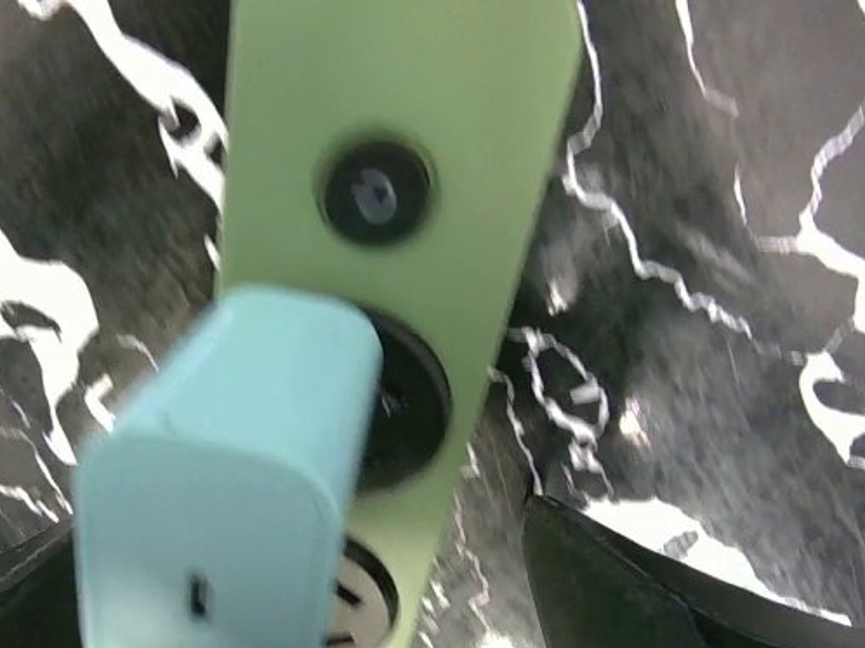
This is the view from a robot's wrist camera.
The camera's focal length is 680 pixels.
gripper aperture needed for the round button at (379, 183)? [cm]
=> Somewhere near 1.4 centimetres.
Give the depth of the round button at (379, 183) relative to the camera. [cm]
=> Somewhere near 9.5 centimetres.
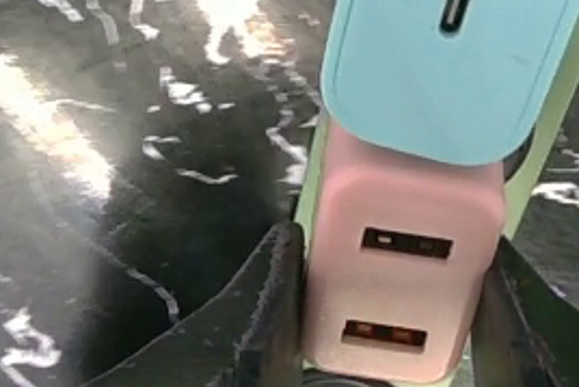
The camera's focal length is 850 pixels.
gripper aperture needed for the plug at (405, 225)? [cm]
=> Somewhere near 2.6 centimetres.
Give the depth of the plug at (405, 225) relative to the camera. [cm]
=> Somewhere near 12.1 centimetres.
